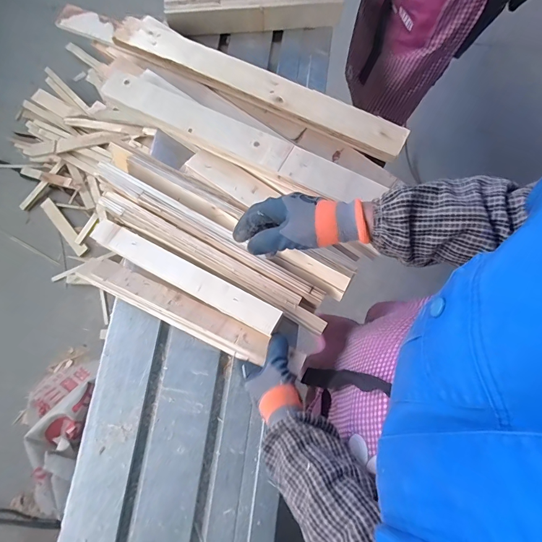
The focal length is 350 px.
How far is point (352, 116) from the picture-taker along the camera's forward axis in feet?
1.972

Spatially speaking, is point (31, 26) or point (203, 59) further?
point (31, 26)

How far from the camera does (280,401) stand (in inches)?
17.38

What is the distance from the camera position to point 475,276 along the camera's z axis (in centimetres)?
23.1

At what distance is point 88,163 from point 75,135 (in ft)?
0.471

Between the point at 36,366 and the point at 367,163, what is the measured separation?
142.3cm

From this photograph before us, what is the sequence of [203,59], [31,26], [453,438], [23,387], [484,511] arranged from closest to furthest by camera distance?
1. [484,511]
2. [453,438]
3. [203,59]
4. [23,387]
5. [31,26]

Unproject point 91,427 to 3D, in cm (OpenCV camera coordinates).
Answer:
(-27.9, 24.4, 55.0)

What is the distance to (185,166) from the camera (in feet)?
1.944

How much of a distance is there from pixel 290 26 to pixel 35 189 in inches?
48.58

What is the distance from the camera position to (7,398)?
1324 mm

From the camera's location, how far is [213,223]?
0.540 m

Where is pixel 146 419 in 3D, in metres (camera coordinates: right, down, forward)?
(-0.198, 0.237, 0.564)

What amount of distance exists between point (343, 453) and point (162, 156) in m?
0.579

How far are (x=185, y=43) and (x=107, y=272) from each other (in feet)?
1.439

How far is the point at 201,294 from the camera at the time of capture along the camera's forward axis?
52.8 cm

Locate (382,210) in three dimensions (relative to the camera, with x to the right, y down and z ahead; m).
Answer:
(0.122, -0.066, 0.385)

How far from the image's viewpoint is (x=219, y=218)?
559 millimetres

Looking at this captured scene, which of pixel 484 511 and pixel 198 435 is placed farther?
pixel 198 435

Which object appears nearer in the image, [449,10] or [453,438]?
[453,438]

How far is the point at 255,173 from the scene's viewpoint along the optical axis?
58.2cm

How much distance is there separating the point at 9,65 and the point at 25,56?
0.275 ft

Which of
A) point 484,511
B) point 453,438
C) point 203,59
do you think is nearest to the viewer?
point 484,511
